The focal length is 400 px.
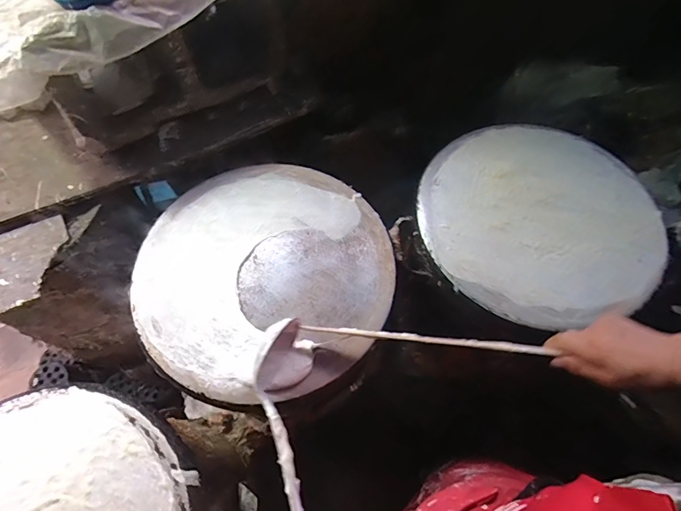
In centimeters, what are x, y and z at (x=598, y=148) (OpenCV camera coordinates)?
(45.5, -18.8, 70.2)

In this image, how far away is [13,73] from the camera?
0.518m

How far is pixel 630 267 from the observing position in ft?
1.986

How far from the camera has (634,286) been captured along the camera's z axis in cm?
59.4

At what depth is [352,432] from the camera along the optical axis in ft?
4.464

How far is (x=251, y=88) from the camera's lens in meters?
0.772

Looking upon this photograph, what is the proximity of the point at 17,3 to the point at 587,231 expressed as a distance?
0.860 metres

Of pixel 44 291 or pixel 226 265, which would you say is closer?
pixel 226 265

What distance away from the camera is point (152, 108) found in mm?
695

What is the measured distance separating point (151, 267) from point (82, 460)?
0.840 feet

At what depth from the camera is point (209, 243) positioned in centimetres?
61.6

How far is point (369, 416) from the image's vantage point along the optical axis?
52.81 inches

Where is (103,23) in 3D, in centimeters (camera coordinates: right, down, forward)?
(-30.9, -30.3, 53.6)

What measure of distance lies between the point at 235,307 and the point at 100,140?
365 mm

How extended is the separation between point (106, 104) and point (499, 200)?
67.3cm

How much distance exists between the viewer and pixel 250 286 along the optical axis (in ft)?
1.905

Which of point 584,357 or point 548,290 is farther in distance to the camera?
point 548,290

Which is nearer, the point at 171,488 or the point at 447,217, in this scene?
the point at 171,488

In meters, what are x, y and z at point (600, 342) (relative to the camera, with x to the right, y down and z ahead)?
(0.298, 0.099, 0.456)

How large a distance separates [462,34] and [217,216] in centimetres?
75.3

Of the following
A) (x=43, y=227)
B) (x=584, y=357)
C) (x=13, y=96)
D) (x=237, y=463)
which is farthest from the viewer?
(x=237, y=463)

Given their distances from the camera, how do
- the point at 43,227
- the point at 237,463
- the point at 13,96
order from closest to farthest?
the point at 13,96
the point at 43,227
the point at 237,463

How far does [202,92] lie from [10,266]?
0.407 m
